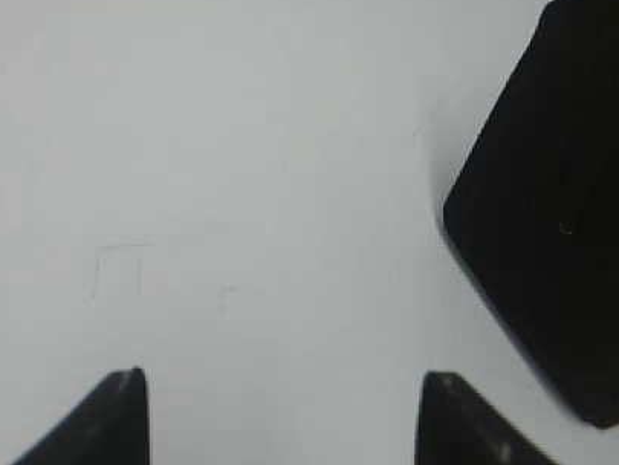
quick q: point <440, 84> under 100 centimetres from the cam? Return a boolean.
=> True
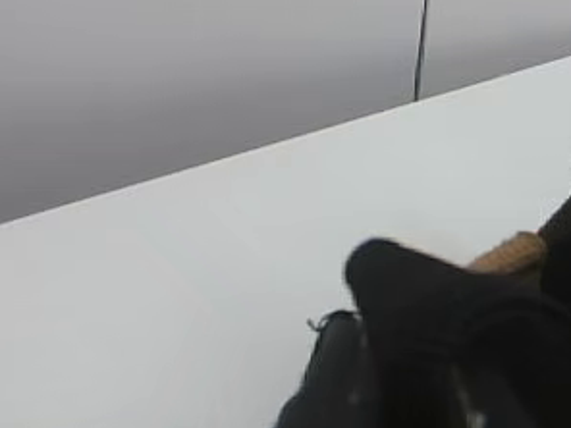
quick q: point <101, 160> under 40 centimetres from the cam? Return a boolean.
=> False
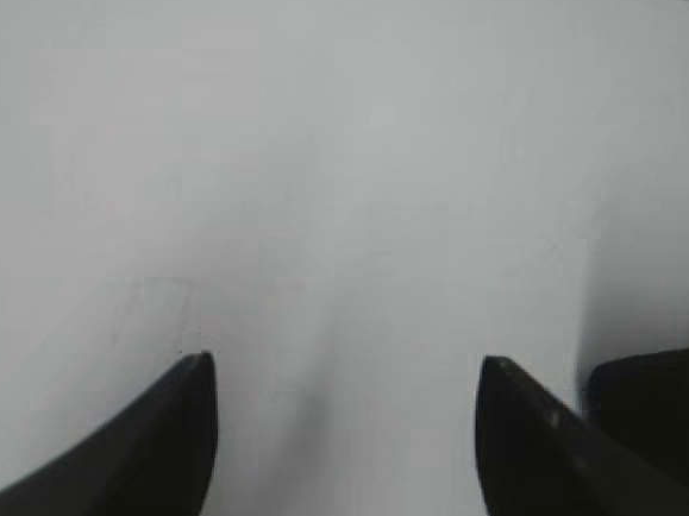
quick q: point <476, 363> under 60 centimetres from the cam? Return a boolean.
=> True
